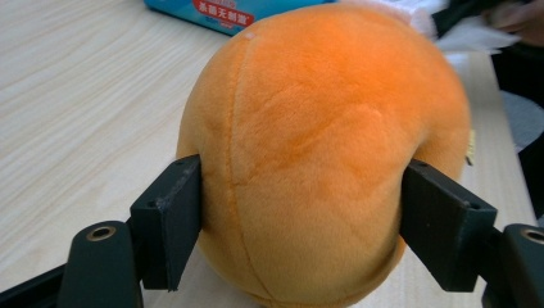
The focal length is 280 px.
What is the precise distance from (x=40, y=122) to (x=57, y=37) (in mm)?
104

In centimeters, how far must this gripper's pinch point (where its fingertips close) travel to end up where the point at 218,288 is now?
6.9

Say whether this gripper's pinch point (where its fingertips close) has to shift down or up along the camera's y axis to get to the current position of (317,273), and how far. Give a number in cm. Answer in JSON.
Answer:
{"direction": "down", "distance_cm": 2.4}

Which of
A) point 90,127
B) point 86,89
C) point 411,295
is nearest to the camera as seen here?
point 411,295

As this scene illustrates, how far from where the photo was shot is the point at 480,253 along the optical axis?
0.06 meters

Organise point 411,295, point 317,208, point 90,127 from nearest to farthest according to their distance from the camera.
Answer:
point 317,208 → point 411,295 → point 90,127

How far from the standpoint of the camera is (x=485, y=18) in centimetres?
15.9

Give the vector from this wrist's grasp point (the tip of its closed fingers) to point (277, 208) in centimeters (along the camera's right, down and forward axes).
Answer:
(-0.8, 0.6, -4.4)

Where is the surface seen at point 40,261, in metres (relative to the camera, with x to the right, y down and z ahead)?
(-0.108, 0.050, 0.129)

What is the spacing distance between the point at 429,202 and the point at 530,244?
20mm

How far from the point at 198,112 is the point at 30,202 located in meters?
0.13

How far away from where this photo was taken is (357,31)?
77 mm

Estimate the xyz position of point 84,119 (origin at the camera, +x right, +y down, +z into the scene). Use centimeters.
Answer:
(-12.5, -2.3, 18.4)

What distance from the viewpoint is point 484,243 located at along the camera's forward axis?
0.06 m

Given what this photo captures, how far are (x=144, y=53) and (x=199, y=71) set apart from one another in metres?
0.05

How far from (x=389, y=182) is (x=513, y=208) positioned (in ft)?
0.59

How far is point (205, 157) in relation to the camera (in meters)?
0.08

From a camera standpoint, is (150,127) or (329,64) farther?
(150,127)

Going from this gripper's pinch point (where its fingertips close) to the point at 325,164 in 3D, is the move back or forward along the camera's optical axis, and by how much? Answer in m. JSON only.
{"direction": "back", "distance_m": 0.045}

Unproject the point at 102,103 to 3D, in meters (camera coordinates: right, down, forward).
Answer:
(-0.120, -0.036, 0.196)

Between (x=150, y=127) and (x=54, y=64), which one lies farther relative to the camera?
(x=54, y=64)

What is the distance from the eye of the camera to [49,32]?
0.782ft

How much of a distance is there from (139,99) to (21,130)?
71mm

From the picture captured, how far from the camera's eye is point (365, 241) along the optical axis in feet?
0.24

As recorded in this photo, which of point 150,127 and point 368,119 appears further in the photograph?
point 150,127

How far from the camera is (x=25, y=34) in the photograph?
0.762 ft

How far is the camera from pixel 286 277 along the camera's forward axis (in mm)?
74
